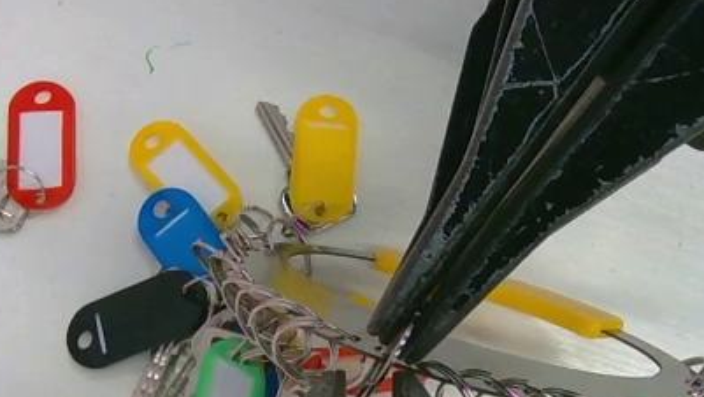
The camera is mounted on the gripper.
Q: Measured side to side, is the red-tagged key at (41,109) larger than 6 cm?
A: nope
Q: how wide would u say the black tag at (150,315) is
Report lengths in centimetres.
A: 2.1 cm
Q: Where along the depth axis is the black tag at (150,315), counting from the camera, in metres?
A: 0.216 m
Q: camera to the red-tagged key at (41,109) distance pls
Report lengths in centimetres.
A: 23.7 cm
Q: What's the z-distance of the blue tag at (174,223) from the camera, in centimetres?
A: 22.1 cm
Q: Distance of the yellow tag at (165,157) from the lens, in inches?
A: 9.3 in
